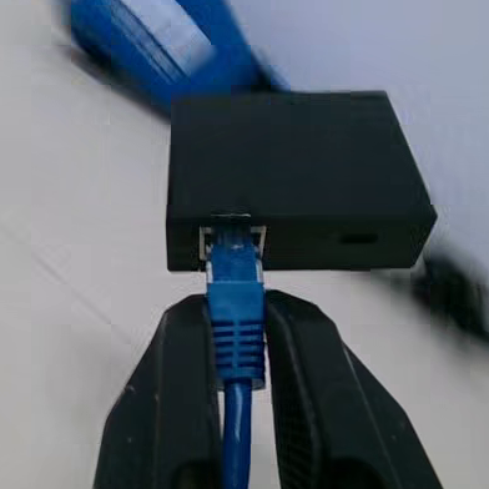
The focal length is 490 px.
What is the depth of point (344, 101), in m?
0.12
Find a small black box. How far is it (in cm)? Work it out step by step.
Pixel: (319, 170)
Endpoints: (168, 182), (421, 180)
Size in the image = sqrt((421 - 168)**2 + (182 - 180)**2) = 253 px
Actual size ~ 5.4 cm
Depth = focal length * actual size / size in the image = 490 * 5.4 / 253 = 10.5 cm
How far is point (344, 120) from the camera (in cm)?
11.6
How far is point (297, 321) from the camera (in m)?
0.08
